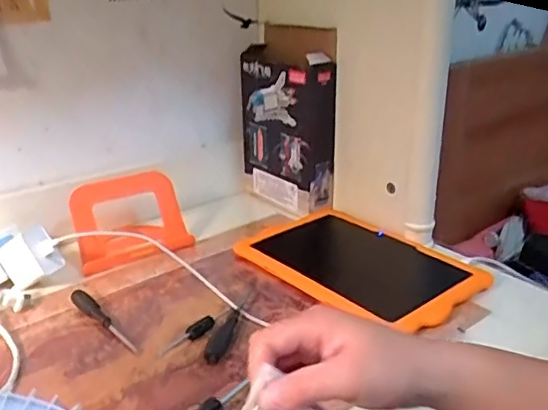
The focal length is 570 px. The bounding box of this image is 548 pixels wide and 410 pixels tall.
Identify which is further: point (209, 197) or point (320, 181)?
point (209, 197)

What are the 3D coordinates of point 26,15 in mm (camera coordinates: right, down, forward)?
(-288, -222, 665)

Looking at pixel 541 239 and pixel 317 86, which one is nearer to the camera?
pixel 317 86

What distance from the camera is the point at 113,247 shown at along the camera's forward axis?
70.1cm

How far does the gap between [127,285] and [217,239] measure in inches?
5.56

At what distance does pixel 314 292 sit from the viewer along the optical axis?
0.627 meters

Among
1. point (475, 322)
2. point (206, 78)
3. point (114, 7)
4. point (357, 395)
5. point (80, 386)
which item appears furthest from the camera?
point (206, 78)

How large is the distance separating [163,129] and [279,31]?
0.216 metres

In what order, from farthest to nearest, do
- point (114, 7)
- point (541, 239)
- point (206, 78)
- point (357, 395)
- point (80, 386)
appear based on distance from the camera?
point (541, 239) → point (206, 78) → point (114, 7) → point (80, 386) → point (357, 395)

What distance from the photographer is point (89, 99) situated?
740 mm

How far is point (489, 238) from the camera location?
1.334m

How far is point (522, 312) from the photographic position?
61.5 cm

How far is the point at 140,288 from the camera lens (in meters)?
0.651

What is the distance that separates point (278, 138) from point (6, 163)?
1.195 feet

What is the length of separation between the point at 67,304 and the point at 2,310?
0.064 m

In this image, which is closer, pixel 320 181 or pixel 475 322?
pixel 475 322

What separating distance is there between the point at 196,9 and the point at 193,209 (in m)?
0.310

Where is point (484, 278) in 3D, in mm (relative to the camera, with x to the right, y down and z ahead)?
(243, 85, 657)

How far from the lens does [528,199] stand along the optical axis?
1.452 metres

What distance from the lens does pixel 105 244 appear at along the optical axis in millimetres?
697

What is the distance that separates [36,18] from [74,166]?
18.8cm

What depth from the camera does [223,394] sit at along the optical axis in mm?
482

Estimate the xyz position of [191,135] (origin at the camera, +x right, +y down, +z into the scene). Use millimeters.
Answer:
(-125, -105, 862)
